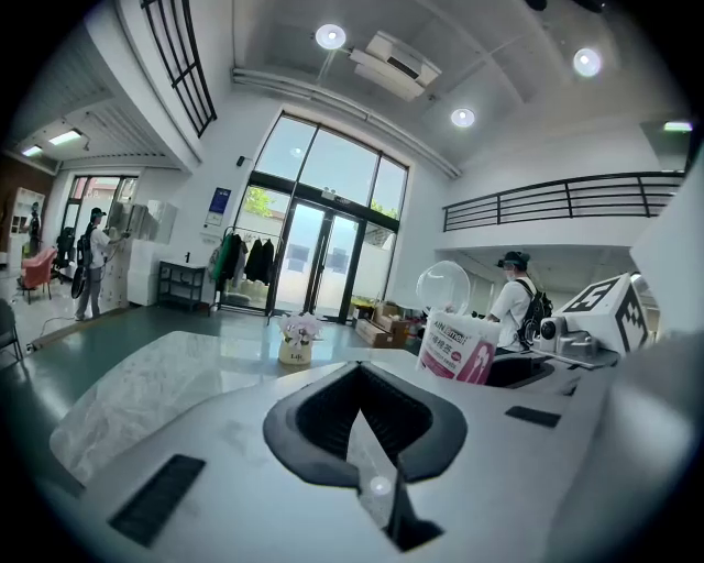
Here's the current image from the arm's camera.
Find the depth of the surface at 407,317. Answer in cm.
341.2
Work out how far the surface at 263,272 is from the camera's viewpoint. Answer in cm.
249.1
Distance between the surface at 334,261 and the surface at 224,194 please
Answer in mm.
2434
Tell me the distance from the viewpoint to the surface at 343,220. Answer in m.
3.464
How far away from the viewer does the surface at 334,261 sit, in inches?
136.4
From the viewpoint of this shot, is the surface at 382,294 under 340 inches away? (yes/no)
Yes
